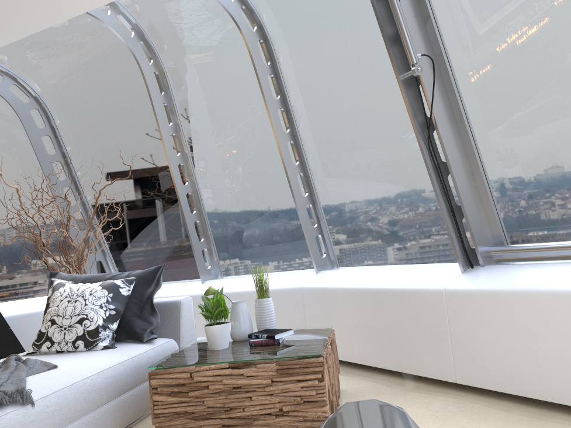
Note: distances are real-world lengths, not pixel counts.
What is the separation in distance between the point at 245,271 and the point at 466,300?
2689mm

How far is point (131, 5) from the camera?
4.47 meters

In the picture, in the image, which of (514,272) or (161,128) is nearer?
(514,272)

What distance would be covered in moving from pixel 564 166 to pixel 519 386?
1.23 metres

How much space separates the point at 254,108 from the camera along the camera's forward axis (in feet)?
15.6

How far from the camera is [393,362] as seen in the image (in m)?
3.59

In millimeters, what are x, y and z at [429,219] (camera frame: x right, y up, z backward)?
(1052, -43, -3788)

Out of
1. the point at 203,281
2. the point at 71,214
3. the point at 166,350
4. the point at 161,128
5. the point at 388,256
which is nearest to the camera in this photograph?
the point at 166,350

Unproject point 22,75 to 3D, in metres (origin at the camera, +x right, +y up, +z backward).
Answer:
(-2.75, 1.46, -5.41)

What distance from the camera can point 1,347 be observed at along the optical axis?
13.9 feet

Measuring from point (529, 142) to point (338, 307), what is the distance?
1848 mm

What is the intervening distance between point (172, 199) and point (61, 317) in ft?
6.95

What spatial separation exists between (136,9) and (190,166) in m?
1.51

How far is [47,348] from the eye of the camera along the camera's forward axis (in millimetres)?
3403

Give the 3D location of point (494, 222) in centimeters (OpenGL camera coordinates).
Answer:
(133, -5, -332)

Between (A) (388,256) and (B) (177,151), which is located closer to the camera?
(A) (388,256)

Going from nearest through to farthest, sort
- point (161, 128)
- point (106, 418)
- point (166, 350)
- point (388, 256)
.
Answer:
point (106, 418), point (166, 350), point (388, 256), point (161, 128)

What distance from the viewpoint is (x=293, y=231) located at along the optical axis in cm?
497

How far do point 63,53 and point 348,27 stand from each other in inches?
116

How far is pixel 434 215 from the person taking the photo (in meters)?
3.74

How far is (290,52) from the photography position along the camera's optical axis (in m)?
4.35

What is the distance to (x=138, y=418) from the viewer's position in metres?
3.24
